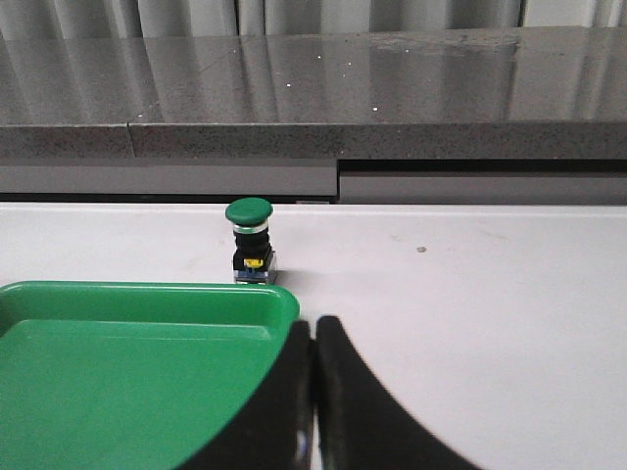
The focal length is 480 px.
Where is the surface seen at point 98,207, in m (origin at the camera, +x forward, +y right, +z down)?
(0.566, -0.247, -0.019)

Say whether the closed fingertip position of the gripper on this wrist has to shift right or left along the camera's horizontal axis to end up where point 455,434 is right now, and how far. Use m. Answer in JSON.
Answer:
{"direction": "right", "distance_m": 0.083}

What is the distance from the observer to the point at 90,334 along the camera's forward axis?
1.234 feet

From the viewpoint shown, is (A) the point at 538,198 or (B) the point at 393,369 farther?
(A) the point at 538,198

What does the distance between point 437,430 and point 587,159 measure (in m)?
0.341

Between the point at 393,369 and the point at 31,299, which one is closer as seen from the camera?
the point at 393,369

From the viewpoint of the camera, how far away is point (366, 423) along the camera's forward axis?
71 mm

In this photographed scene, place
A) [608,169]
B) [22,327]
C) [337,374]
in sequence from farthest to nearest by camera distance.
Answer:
[608,169]
[22,327]
[337,374]

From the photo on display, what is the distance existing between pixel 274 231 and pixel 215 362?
186mm

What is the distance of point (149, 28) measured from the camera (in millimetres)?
1016

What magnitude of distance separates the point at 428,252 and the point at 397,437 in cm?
40.6

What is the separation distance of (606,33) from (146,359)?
3.212 ft

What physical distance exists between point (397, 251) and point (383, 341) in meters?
0.124

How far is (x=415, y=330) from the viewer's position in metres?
0.368

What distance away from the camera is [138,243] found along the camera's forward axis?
495mm

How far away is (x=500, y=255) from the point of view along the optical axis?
1.484 ft

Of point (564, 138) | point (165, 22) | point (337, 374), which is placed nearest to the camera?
point (337, 374)

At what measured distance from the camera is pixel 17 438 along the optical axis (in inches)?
11.63

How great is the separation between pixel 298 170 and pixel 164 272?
0.189 m

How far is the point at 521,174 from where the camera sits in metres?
0.523

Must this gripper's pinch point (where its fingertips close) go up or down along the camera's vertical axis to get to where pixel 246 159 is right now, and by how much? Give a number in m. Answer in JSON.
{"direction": "up", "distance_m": 0.103}

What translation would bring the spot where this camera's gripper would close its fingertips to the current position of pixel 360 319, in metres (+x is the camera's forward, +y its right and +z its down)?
(0.265, 0.036, 0.044)

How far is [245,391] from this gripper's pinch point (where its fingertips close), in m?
0.224

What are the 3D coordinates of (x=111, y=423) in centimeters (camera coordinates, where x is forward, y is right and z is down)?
(30.3, -12.4, 12.5)

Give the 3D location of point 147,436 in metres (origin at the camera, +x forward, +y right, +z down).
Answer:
(0.294, -0.098, 0.128)

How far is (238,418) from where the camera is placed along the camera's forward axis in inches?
2.90

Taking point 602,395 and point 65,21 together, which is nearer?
point 602,395
